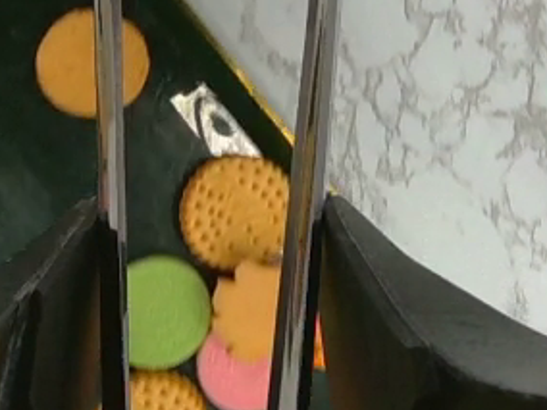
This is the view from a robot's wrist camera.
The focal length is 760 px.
closest between point (542,16) and point (353,362) ... point (353,362)
point (251,307) depth (from camera) (centimetres) ... 30.1
closer one (point (492,199), point (203,77)) ... point (203,77)
point (484,266) depth value (centimetres) ... 36.0
distance camera to point (237,18) (centimetres) ... 31.3
true distance point (251,307) to point (542,16) (centimetres) ... 19.3
